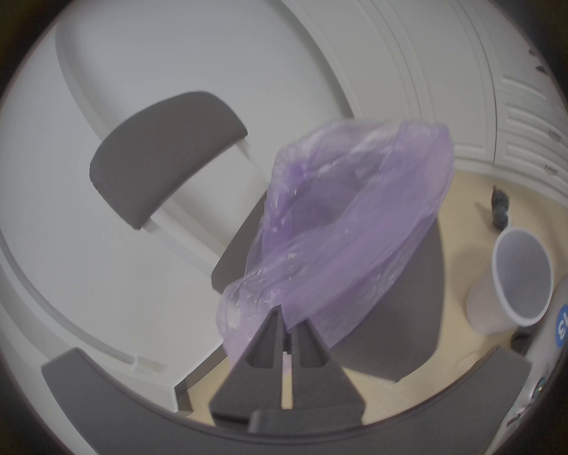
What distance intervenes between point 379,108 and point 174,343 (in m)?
1.500

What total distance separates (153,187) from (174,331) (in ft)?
1.780

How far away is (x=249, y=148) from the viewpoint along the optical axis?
434 mm

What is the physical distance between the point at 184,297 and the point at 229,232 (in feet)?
1.261

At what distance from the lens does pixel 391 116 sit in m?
0.607

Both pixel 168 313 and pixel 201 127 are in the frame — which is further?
pixel 168 313

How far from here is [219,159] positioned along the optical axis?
0.634 metres

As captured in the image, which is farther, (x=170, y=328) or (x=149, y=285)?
(x=170, y=328)

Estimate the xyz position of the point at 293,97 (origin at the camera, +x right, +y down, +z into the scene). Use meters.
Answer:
(0.063, -0.779, 0.737)

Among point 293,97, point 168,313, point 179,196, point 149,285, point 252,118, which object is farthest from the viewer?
point 293,97

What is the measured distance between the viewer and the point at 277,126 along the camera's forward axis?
74.2 centimetres

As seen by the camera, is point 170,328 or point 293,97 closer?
point 170,328

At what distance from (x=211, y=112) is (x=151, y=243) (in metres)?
0.400

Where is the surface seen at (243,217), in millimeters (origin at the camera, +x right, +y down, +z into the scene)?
(-206, -58, 776)

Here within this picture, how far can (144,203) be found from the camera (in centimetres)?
22.1

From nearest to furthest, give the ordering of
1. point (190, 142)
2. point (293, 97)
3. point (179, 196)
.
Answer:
1. point (190, 142)
2. point (179, 196)
3. point (293, 97)

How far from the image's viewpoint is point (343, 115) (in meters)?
0.979

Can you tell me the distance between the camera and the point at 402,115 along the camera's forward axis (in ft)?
1.825

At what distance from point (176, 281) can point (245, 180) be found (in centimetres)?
54.6

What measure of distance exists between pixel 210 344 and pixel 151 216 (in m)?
0.615

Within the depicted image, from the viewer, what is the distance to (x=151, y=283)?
0.376 m

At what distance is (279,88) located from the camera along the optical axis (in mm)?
675

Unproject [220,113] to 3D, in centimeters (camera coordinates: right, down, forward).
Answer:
(-16.7, -30.6, 33.2)
